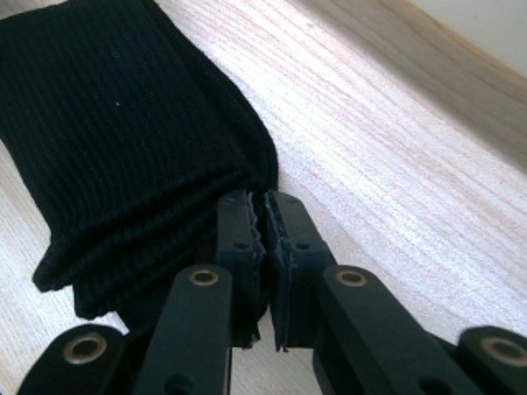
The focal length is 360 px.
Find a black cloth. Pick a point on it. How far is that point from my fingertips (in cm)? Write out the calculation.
Where the fingertips would meet: at (254, 218), depth ≈ 11.2 cm
Black cloth: at (129, 127), depth ≈ 12.2 cm
Forward = object depth − fingertip depth = 12.2 − 11.2 = 1.0 cm
Right of the fingertips ≈ -4.2 cm
Down from the fingertips ≈ -3.0 cm
Distance = √(forward² + right² + down²) = √(1.0² + (-4.2)² + (-3.0)²) = 5.3 cm
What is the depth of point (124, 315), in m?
0.11
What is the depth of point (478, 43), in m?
0.11
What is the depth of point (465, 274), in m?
0.11
